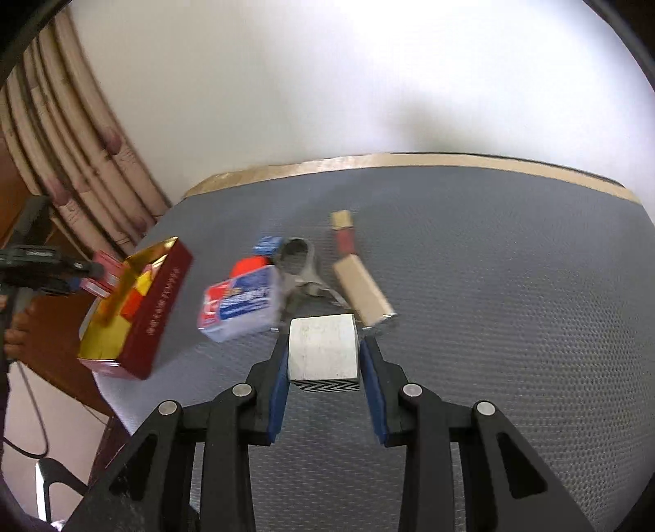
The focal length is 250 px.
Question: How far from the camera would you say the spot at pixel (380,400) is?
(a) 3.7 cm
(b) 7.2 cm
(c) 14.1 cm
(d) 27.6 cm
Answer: b

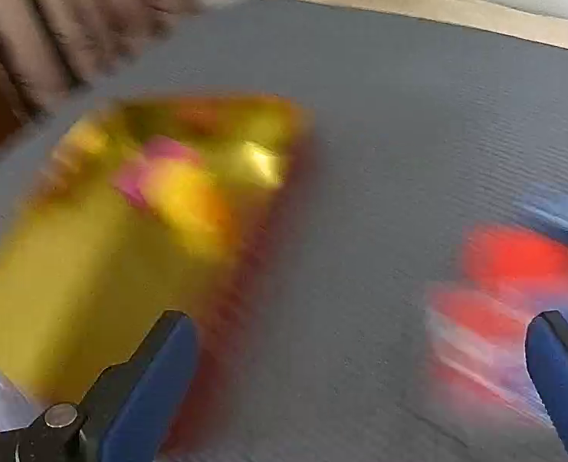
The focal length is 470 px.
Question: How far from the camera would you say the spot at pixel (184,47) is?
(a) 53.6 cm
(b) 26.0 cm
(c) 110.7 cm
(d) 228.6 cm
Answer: a

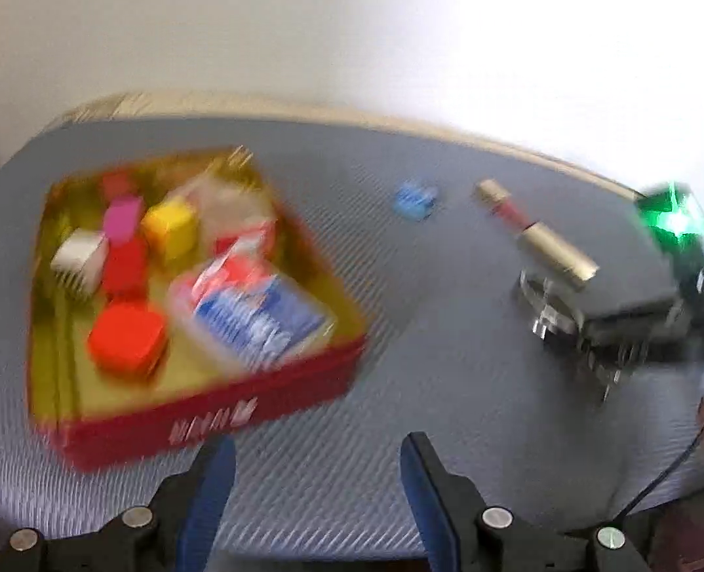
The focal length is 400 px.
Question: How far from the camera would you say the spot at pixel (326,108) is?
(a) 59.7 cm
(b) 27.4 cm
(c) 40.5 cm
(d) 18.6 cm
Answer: a

